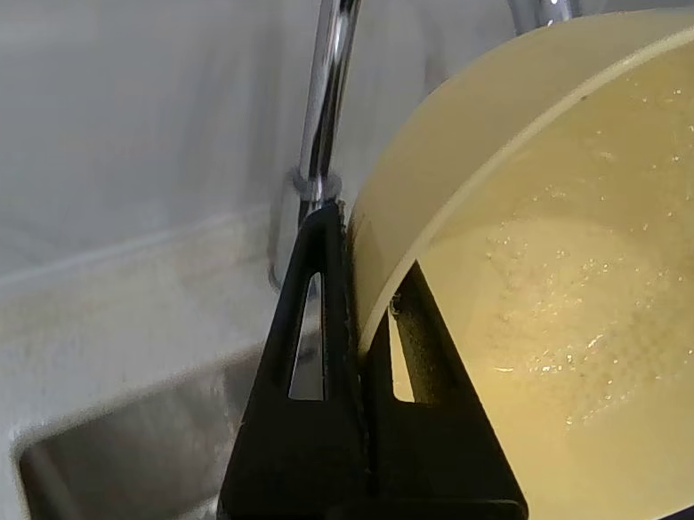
Prompt: Tell me how far into the scene the wet bowl at <605, 280> sits, measured from the camera.
Response: 18 cm

